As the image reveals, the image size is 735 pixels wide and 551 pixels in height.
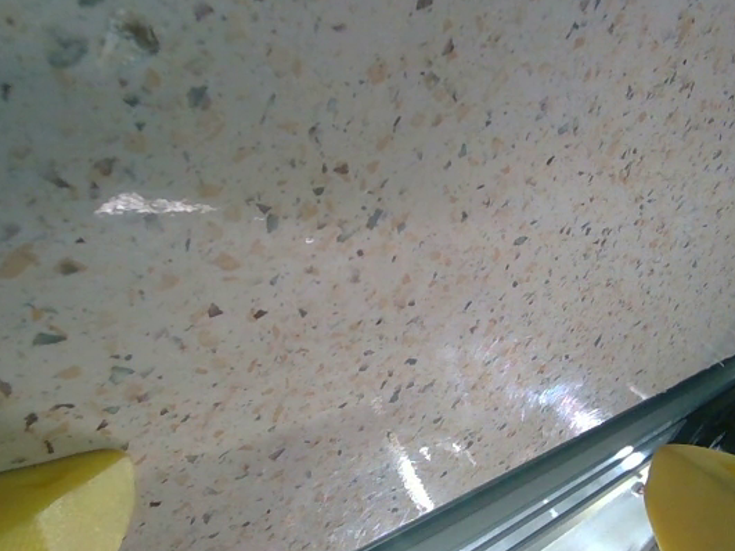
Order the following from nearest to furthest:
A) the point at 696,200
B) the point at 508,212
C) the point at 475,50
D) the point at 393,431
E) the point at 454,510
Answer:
the point at 475,50 < the point at 508,212 < the point at 393,431 < the point at 696,200 < the point at 454,510

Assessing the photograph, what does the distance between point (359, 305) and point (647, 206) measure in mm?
99

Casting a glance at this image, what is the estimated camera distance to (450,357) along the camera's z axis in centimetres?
13.2

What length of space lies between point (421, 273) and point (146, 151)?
0.059 meters

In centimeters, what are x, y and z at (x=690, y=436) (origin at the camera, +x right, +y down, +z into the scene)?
(21.4, 10.7, 35.4)

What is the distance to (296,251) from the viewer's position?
0.284ft

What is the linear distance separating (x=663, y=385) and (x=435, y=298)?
8.92 inches

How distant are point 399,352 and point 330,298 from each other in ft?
0.093

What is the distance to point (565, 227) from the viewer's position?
131 mm

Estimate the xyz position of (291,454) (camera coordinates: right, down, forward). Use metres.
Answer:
(-0.016, 0.038, 0.115)

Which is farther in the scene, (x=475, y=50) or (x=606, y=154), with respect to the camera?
(x=606, y=154)

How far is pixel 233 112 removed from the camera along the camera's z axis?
0.069 m

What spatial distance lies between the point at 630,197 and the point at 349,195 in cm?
9.3

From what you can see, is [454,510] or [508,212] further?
[454,510]

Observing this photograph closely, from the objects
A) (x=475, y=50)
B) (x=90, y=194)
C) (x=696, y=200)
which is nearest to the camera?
(x=90, y=194)

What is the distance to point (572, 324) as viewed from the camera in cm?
16.6

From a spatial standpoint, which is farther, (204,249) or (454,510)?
(454,510)

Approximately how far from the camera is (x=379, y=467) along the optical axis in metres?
0.141

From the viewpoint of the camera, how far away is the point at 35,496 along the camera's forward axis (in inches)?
2.92

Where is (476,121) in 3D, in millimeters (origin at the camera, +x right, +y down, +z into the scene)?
(19, -27, 94)

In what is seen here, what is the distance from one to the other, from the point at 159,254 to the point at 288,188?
0.067 feet

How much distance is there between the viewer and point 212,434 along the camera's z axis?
0.321 ft

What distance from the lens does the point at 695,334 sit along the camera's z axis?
26.3 centimetres
